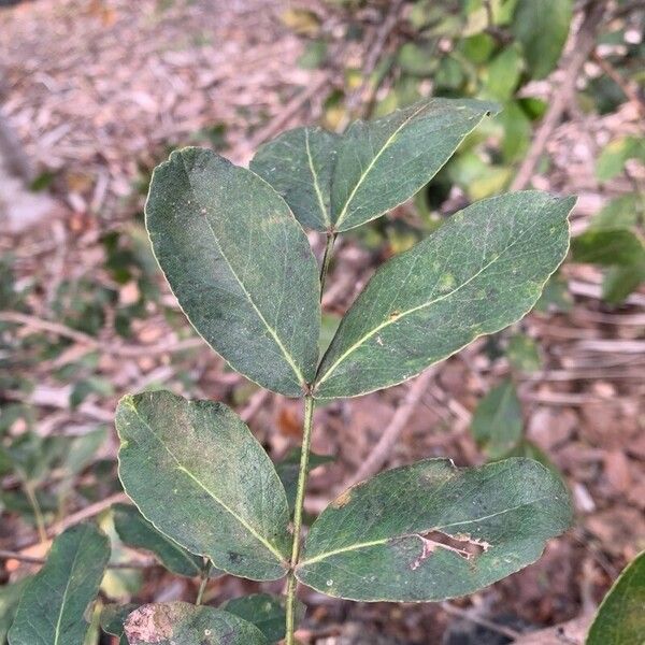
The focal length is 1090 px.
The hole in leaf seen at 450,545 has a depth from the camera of 23 cm.
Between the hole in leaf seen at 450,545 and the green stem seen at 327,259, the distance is 7 cm.
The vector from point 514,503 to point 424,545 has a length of 2 cm.
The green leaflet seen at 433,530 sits 23 cm from the camera.
